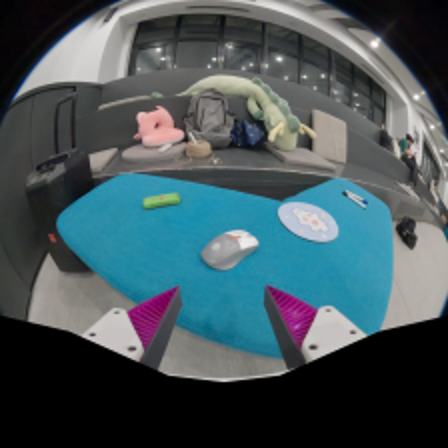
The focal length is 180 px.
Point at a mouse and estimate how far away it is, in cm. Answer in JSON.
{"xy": [231, 249], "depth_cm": 33.1}
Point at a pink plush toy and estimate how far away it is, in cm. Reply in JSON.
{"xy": [155, 129], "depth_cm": 101.9}
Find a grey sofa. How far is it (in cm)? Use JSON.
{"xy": [121, 121], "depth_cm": 99.1}
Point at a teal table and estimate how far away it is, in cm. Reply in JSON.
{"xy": [121, 241], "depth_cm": 36.6}
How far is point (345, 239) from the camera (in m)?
0.423
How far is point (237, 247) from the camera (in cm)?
33.8
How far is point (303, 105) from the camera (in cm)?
155.0
